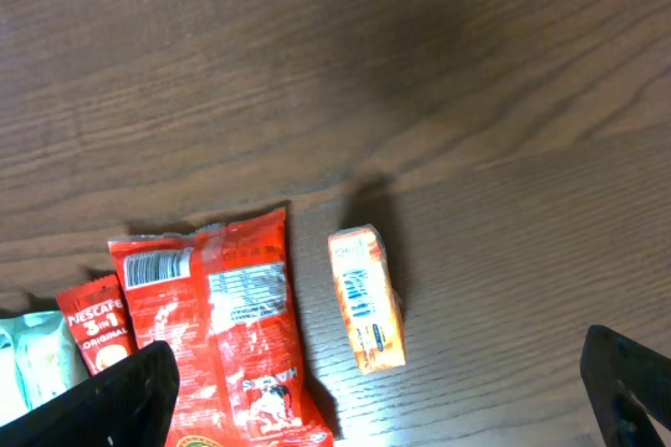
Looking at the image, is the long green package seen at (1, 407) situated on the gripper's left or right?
left

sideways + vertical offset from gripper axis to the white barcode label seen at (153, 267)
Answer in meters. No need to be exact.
left 0.13 m, down 0.05 m

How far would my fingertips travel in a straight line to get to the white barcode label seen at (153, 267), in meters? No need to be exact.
0.19 m

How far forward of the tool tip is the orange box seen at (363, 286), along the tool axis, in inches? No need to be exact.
4 in

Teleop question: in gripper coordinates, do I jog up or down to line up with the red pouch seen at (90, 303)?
down

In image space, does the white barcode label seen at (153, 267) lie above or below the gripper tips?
above

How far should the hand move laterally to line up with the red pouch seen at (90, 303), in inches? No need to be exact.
left 7 in

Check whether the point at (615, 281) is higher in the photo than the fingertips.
yes

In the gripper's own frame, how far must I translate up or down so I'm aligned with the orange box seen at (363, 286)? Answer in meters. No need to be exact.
down 0.05 m

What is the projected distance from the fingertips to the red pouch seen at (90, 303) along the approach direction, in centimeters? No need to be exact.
13 cm

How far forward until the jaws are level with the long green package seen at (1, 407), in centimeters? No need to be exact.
10 cm

